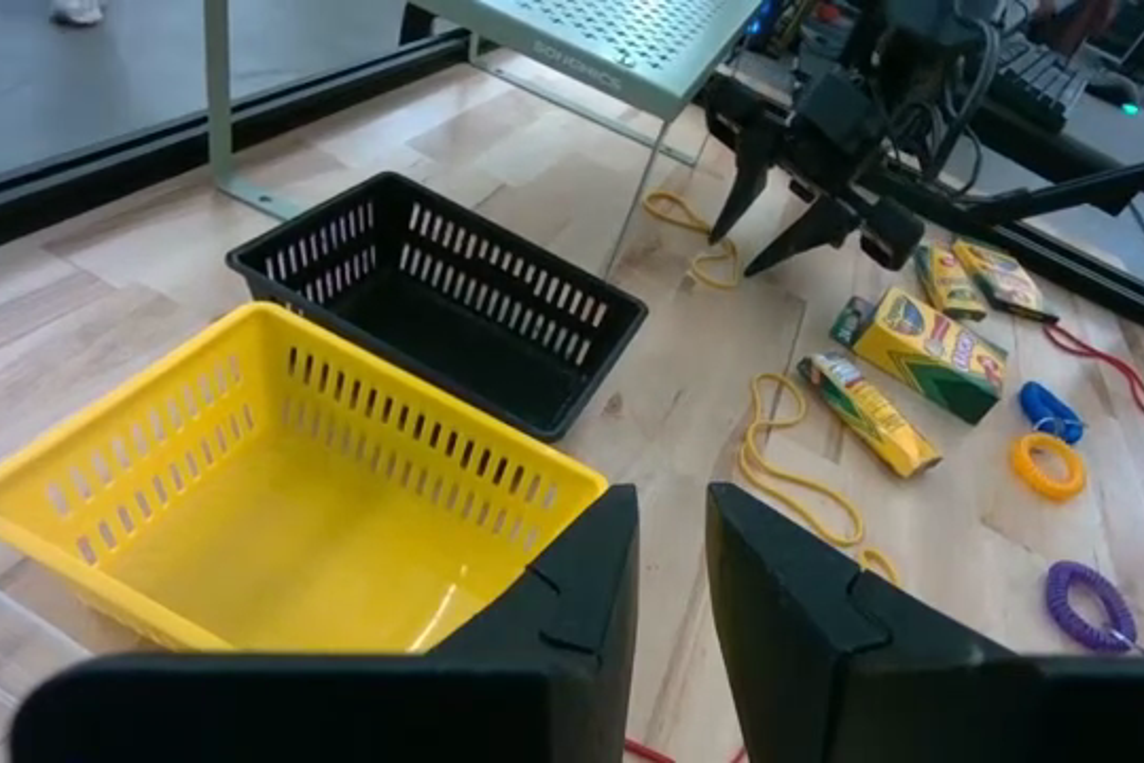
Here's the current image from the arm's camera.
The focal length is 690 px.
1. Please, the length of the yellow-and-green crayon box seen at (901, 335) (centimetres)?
Somewhere around 12.2 centimetres.
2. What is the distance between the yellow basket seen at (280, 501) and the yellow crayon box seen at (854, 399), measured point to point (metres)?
Around 0.309 metres.
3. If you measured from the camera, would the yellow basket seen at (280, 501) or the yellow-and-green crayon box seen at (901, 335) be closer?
Should be the yellow basket.
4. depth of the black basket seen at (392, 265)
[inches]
The camera is 14.3 inches from the black basket seen at (392, 265).
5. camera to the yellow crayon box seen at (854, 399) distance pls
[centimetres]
Roughly 40.7 centimetres.
